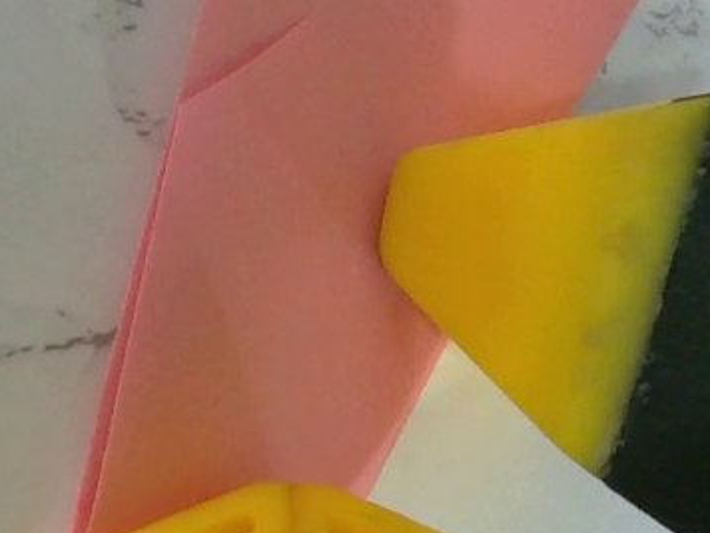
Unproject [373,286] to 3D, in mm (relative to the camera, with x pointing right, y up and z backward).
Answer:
(2, -3, -99)

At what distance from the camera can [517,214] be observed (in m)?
0.080

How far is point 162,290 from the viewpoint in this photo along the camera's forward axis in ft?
0.267

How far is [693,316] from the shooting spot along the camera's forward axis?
0.227 feet

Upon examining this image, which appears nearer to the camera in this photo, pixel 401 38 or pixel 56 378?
pixel 56 378

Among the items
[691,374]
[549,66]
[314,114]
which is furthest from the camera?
[549,66]

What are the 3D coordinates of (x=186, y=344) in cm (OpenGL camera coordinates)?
(-1.8, -0.8, -8.3)

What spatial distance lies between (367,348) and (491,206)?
27 mm

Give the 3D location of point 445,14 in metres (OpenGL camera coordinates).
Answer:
(0.011, 0.032, -0.102)

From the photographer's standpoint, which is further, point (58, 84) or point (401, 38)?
point (401, 38)

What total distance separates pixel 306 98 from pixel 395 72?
14 millimetres

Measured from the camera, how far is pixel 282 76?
0.288ft

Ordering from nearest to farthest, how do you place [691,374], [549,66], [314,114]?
[691,374], [314,114], [549,66]

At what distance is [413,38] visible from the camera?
0.324 feet

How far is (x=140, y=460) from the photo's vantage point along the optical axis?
0.081m

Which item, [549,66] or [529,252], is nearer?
[529,252]

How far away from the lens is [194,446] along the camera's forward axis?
0.279ft

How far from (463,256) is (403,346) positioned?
2.2 cm

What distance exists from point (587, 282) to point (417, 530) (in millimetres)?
29

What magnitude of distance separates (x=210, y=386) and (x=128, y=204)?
0.073ft

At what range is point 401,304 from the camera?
0.337 feet

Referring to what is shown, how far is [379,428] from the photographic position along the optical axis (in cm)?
10.3
